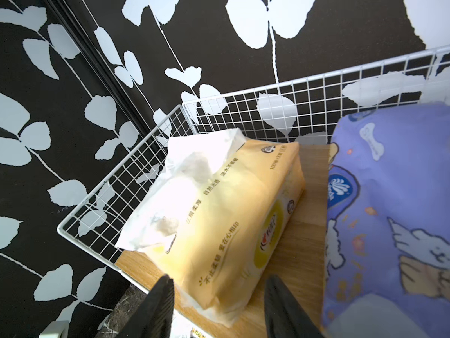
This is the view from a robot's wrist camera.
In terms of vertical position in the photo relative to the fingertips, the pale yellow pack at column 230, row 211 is further up.
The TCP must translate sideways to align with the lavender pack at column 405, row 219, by 9cm right.
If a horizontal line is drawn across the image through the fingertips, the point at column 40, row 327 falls below it.
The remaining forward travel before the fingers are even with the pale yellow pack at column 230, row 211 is 3cm.
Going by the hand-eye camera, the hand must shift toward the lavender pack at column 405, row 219 up.
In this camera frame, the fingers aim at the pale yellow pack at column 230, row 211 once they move up.
